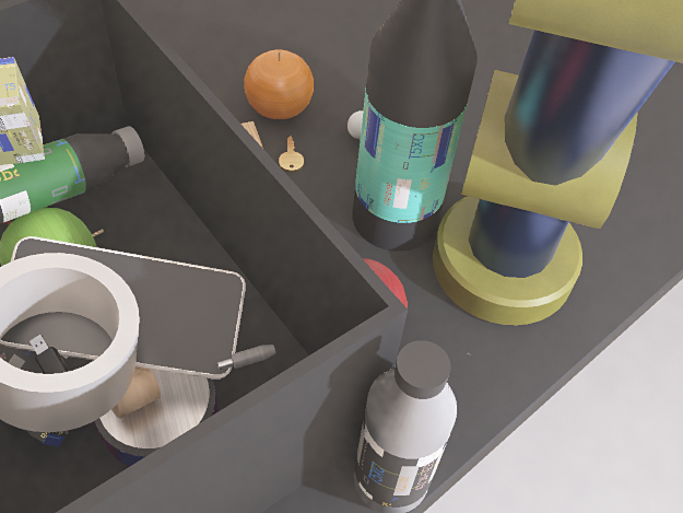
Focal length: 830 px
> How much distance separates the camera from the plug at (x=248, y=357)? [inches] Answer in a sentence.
Its depth is about 22.2 inches.
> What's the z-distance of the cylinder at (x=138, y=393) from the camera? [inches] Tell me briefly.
21.9 inches or so.
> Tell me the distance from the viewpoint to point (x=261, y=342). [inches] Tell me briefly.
Roughly 25.7 inches.
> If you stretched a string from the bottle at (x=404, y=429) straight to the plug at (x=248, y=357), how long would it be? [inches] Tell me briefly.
Looks like 5.3 inches.
